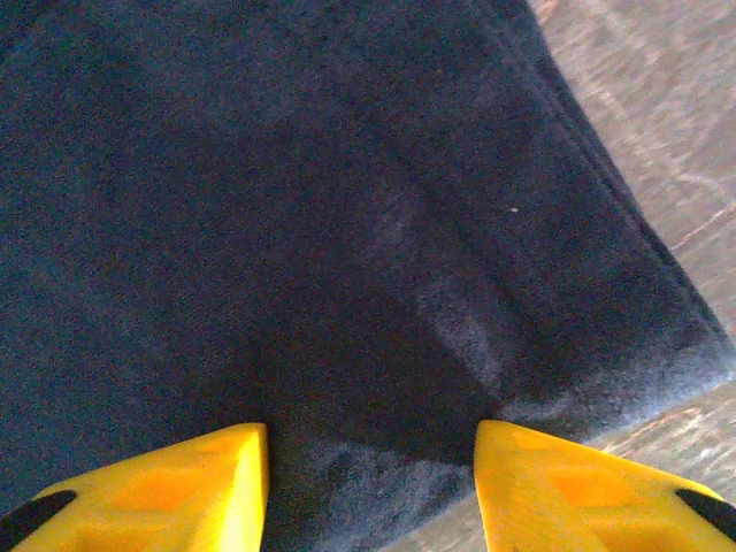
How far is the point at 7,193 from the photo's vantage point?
80mm

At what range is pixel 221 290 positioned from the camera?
86 mm

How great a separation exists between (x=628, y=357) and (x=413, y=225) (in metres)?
0.050

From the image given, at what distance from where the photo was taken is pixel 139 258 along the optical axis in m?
0.084

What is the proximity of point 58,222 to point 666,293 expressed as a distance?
0.116 meters

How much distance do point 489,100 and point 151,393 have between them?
3.41 inches

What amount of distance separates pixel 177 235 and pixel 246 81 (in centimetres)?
3.0

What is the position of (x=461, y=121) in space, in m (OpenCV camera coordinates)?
(0.016, -0.026, 0.078)

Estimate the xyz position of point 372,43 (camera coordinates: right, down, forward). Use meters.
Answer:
(0.000, -0.038, 0.075)

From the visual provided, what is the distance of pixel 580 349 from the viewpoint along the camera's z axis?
3.47 inches

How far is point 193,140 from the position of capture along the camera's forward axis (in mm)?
78

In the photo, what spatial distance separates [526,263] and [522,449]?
0.108 ft

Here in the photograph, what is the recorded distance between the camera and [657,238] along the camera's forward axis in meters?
0.084

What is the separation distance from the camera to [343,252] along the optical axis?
0.084 meters

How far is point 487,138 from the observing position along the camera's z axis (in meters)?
0.079

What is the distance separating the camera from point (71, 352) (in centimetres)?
8.9

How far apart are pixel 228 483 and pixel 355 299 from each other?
1.49 inches

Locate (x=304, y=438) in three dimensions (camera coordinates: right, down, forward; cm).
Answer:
(-1.4, 3.5, 9.5)
